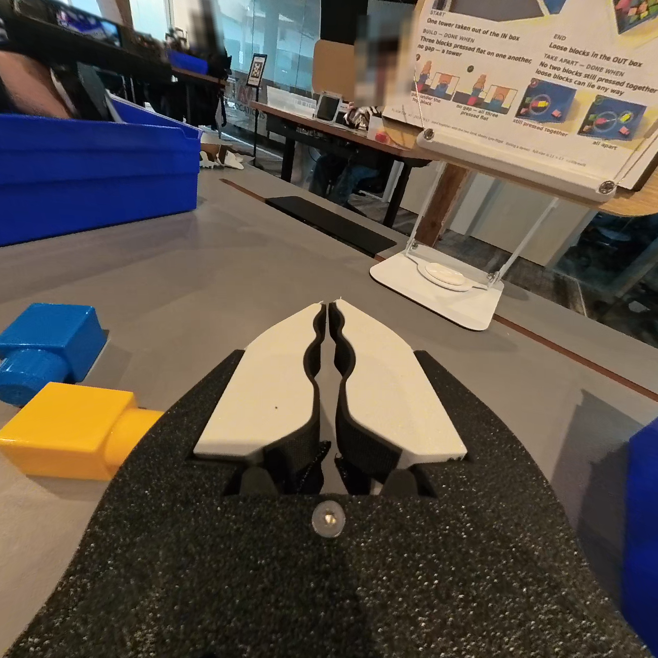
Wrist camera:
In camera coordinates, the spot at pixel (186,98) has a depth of 266.4 cm.
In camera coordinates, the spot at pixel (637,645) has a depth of 3.9 cm.
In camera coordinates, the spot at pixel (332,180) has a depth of 213.5 cm.
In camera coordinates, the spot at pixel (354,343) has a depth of 9.6 cm.
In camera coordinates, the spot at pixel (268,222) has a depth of 44.6 cm.
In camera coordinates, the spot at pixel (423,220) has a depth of 238.5 cm.
